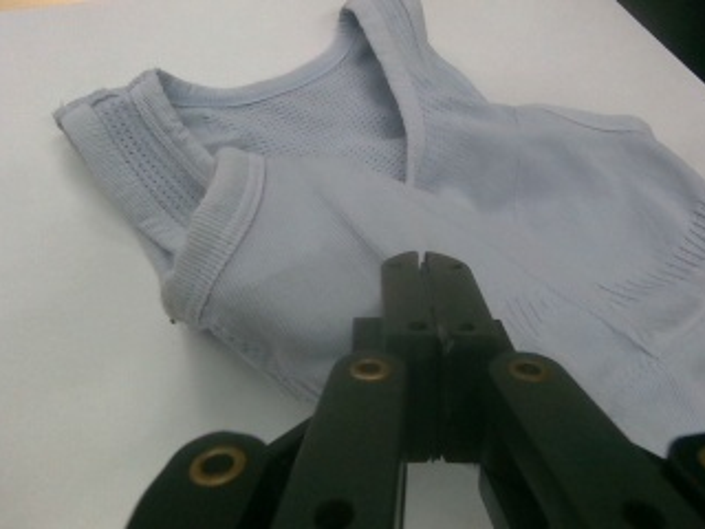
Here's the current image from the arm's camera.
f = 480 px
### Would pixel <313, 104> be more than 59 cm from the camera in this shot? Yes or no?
No.

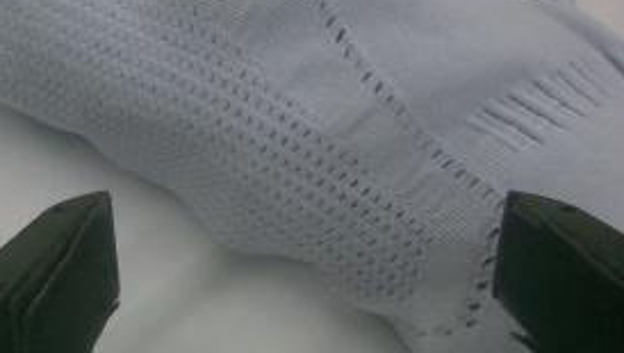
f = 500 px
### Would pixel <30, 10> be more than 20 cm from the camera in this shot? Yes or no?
No.

